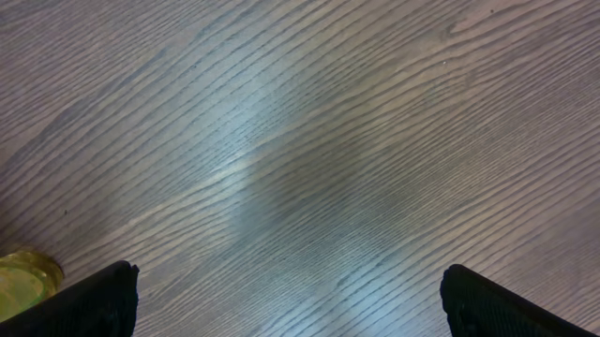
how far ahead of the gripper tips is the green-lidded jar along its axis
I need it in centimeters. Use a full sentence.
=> Depth-wise, along the approach, the green-lidded jar lies in front of the fingers by 13.6 cm.
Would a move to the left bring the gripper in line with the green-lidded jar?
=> yep
